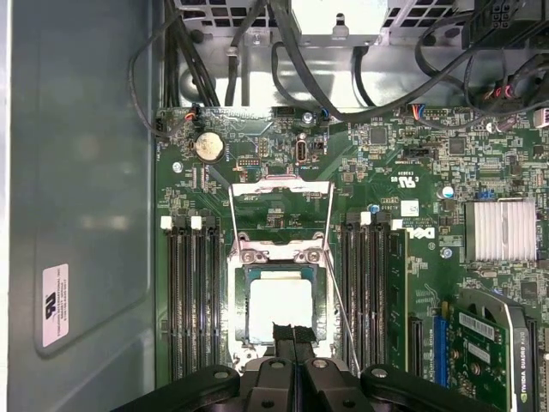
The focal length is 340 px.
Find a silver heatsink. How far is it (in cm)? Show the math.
Position in the image: (502, 230)
Edges: (467, 230), (536, 229)
Span in the image = √((536 − 467)² + (230 − 229)²) = 69 px
Physical span ≈ 5.1 cm
Distance from the camera = focal length × physical span / span in the image = 340 × 5.1 / 69 = 25.1 cm
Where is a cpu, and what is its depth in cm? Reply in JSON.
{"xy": [280, 307], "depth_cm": 23.8}
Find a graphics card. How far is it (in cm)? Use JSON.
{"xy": [492, 344], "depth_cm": 18.6}
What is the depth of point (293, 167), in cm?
24.9
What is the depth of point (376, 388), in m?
0.103
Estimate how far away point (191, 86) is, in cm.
26.4
